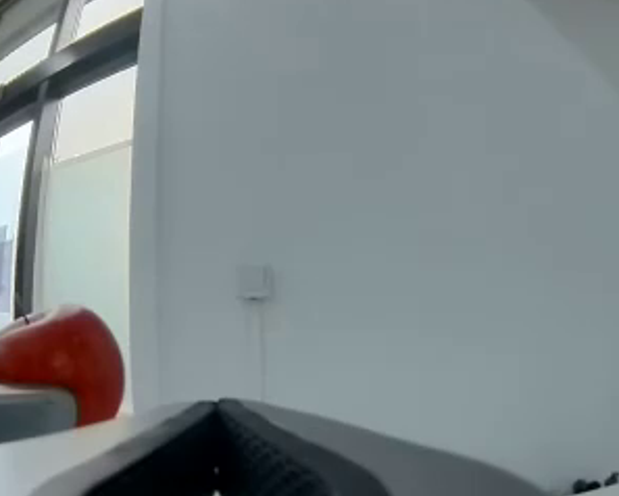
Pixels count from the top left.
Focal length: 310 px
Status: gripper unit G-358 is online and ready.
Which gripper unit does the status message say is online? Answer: The gripper unit that is online is G-358.
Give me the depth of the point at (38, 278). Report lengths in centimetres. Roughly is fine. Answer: Maybe 115 centimetres.
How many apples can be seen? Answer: There is one apple.
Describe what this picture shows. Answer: A red apple sits at the left edge near a tall window, with a plain pale wall behind it and a dark gripper at the bottom.
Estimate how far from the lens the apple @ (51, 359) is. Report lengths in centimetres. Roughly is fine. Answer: It's roughly 10 centimetres from the lens.
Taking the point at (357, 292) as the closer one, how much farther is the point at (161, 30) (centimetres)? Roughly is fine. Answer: My estimate is 18 centimetres.
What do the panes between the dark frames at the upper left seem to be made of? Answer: Glass
